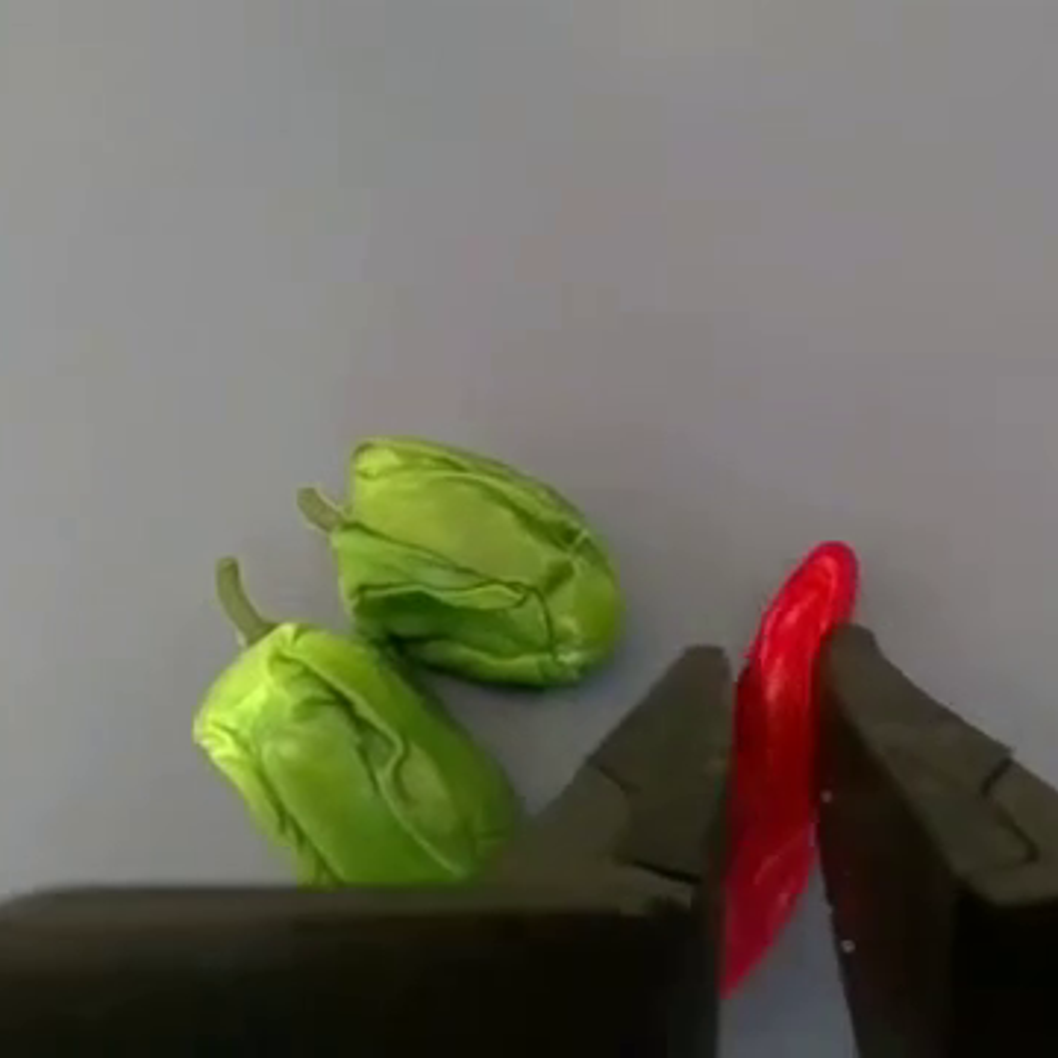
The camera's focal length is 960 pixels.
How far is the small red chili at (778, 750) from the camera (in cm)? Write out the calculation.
True size ~ 4.5 cm
Edge pixels: (742, 983), (811, 547)
Apparent size = sqrt((811 - 742)**2 + (983 - 547)**2) = 441 px
Depth = focal length * true size / apparent size = 960 * 4.5 / 441 = 9.8 cm
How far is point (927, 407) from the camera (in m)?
0.110
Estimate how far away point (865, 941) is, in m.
0.083
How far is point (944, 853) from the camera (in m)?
0.063
